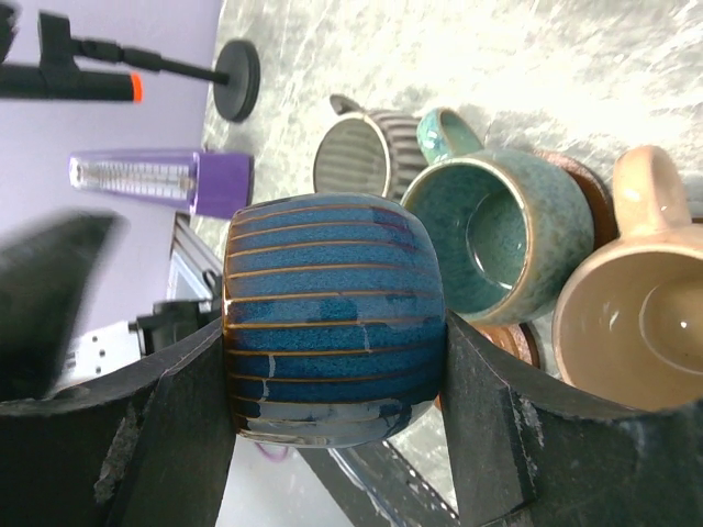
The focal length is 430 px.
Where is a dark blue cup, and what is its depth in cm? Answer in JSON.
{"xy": [330, 269], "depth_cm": 11.4}
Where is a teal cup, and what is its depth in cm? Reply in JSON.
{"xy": [495, 236], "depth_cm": 30.5}
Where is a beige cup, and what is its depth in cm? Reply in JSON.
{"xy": [633, 312], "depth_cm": 23.9}
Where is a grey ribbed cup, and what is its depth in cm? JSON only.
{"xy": [352, 154], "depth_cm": 35.3}
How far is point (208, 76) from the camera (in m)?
0.57
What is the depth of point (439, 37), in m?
0.35
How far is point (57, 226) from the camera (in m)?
0.12
